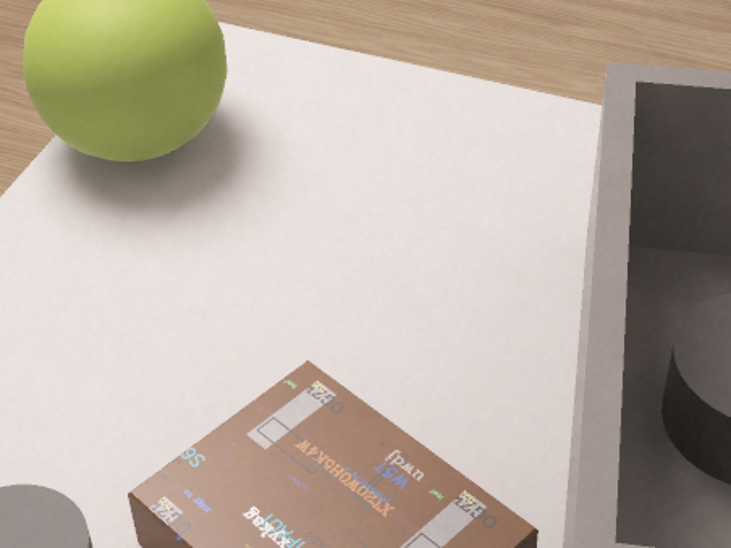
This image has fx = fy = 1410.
Question: Compute the depth of point (589, 535) in camera coordinates.
Answer: 328 mm

Question: depth from camera for point (169, 130)
Answer: 519 mm

Question: Give the 3D distance separating point (343, 484) and the box at (330, 526).
Answer: 15 mm

Question: Is point (343, 484) set back farther from the camera than point (321, 36)? Yes or no?
Answer: no

Question: How far is point (293, 461) to point (350, 396)?
Answer: 29 mm

Question: Does the box at (330, 526) lie beyond 200 mm of the camera? Yes or no?
Answer: yes

Question: Say how far point (249, 406) is from point (321, 36).
Answer: 1804 mm

Question: What's the depth of point (293, 461) in this frame?
Answer: 409 mm

